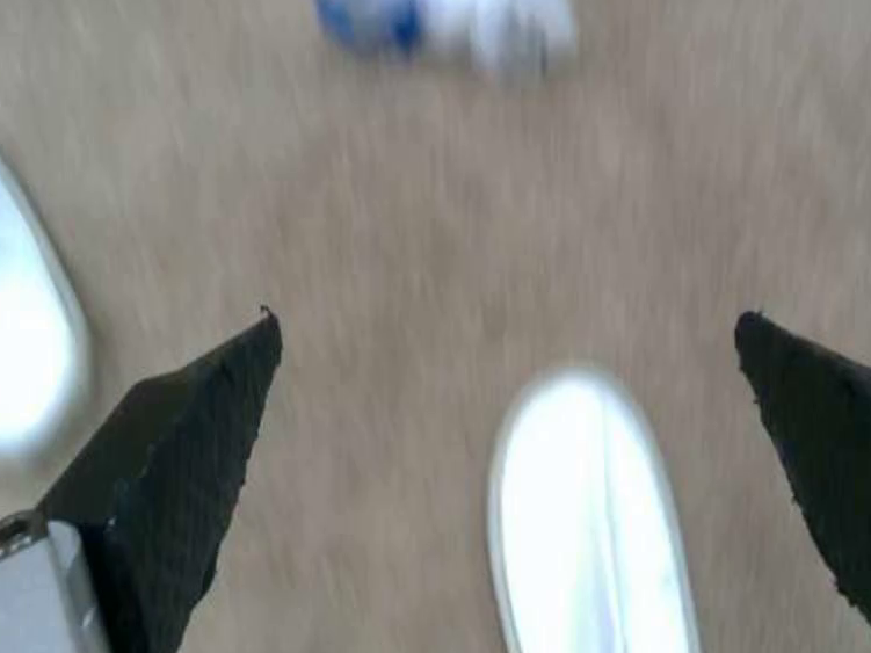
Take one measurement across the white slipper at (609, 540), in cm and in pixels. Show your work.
Real size ≈ 11.7 cm
Edges: (491, 561), (677, 529)
Apparent size = sqrt((677 - 491)^2 + (561 - 529)^2) = 189 px
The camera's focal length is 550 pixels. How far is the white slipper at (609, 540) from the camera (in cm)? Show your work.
Depth = focal length * real size / apparent size = 550 * 11.7 / 189 = 34.0 cm
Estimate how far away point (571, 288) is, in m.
0.401
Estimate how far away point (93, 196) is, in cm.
43.7
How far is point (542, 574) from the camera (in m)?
0.317
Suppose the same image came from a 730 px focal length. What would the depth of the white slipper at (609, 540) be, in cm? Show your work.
Depth = focal length * real size / apparent size = 730 * 11.7 / 189 = 45.2 cm
